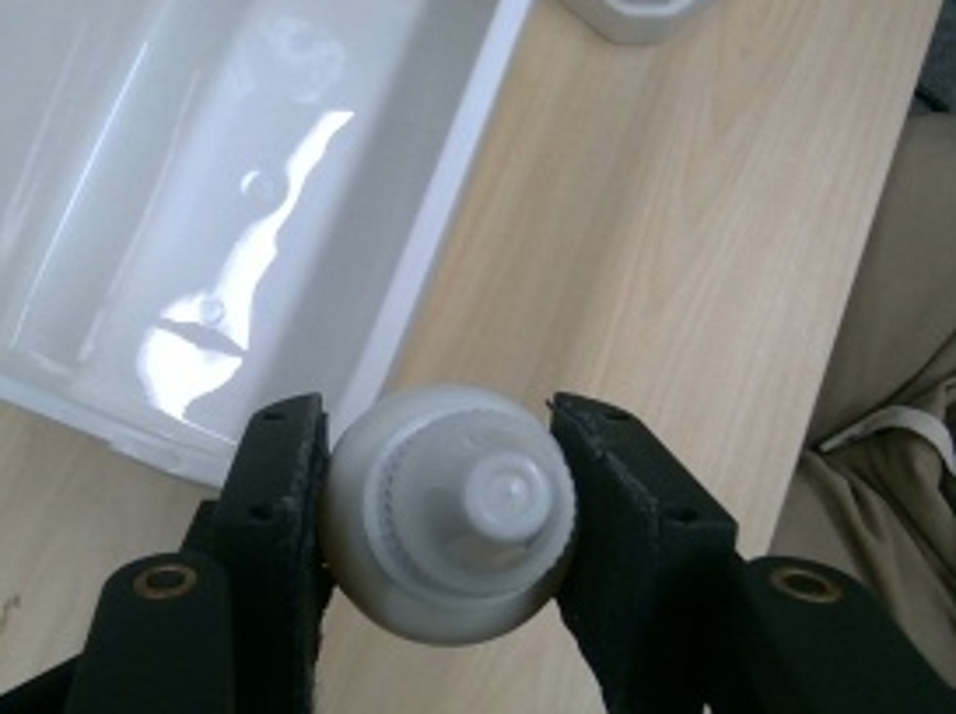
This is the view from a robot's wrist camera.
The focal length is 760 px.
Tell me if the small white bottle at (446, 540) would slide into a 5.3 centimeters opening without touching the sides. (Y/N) Y
